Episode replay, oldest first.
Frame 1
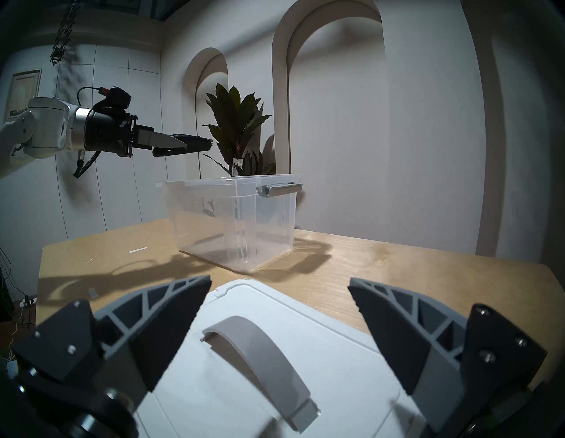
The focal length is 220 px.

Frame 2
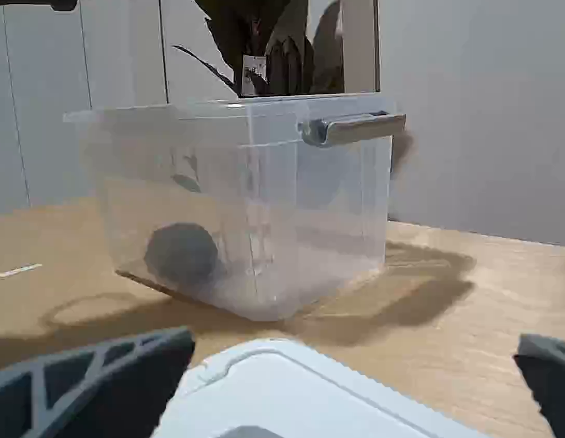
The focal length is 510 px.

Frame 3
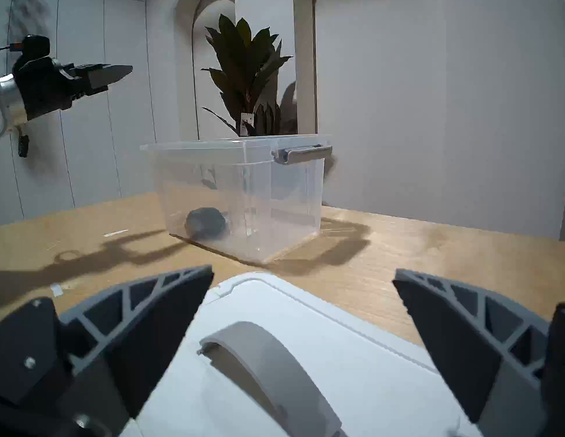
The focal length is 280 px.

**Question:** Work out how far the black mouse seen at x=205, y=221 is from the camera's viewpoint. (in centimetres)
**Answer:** 41.9 cm.

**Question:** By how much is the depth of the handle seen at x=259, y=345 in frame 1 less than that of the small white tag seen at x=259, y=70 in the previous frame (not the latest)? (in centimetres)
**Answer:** 144.2 cm.

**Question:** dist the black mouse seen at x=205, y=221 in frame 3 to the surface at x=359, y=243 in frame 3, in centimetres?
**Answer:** 23.0 cm.

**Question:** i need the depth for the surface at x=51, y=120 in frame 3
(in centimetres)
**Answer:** 197.8 cm.

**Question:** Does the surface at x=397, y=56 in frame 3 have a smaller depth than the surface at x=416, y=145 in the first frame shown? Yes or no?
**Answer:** No.

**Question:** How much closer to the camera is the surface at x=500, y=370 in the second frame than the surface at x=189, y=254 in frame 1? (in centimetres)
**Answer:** 17.8 cm.

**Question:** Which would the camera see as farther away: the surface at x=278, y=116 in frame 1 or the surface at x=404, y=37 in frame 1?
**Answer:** The surface at x=278, y=116 in frame 1.

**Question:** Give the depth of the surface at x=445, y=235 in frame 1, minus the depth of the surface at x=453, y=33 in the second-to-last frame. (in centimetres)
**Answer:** -43.5 cm.

